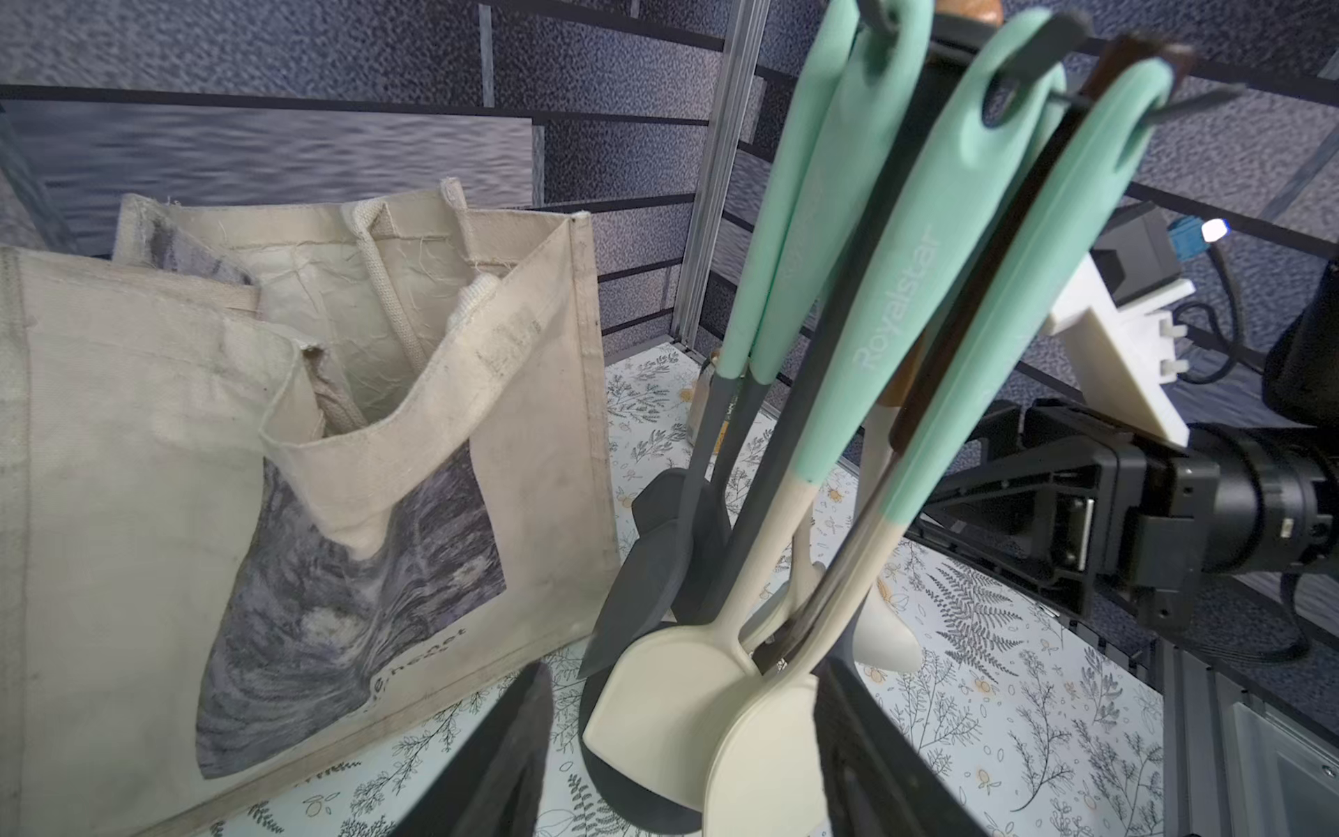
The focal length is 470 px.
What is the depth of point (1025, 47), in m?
0.085
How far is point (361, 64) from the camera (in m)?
0.359
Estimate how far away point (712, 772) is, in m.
0.213
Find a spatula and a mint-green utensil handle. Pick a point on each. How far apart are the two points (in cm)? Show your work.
Spatula: pixel (764, 765), depth ≈ 21.7 cm
Mint-green utensil handle: pixel (1099, 161), depth ≈ 9.1 cm
Gap in the image plane ≈ 20.2 cm
Depth gap = 21.7 − 9.1 = 12.6 cm
Distance = √(gap in the image plane² + depth gap²) = √(20.2² + 12.6²) = 23.8 cm
